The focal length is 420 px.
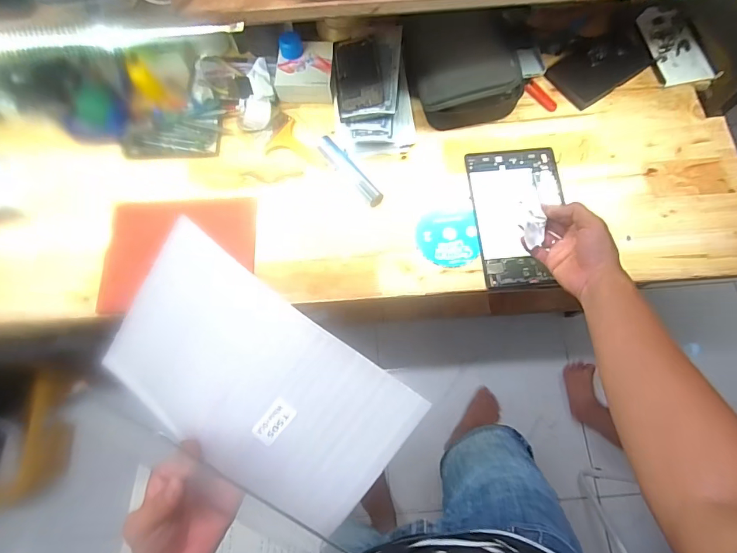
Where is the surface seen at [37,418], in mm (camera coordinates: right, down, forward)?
(-1074, 459, 1357)

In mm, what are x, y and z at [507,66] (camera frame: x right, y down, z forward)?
(217, -327, 649)

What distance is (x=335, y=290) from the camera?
26.47 inches

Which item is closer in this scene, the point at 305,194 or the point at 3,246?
the point at 305,194

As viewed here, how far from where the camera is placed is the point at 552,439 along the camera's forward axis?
122.0cm

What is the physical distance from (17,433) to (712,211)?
6.193ft

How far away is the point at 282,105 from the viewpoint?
761 mm

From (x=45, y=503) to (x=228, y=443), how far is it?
61.34 inches

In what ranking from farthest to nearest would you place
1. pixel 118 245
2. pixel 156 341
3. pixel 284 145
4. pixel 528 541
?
pixel 284 145, pixel 118 245, pixel 528 541, pixel 156 341

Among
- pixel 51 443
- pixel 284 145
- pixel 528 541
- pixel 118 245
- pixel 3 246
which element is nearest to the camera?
pixel 528 541

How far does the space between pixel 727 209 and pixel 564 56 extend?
381mm

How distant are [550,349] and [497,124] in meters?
0.737

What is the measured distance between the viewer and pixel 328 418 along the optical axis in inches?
13.75

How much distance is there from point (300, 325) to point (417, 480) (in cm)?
107.3

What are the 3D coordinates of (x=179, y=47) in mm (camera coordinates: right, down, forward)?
(-344, -417, 753)

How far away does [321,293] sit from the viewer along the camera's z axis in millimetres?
671

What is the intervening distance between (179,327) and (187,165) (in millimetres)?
476

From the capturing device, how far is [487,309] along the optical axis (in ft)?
4.010

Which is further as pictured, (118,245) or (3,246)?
(3,246)

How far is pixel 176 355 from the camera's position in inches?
14.40

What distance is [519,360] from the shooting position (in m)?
1.245

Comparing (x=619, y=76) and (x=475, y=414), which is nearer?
(x=619, y=76)

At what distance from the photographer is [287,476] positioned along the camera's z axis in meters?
0.357
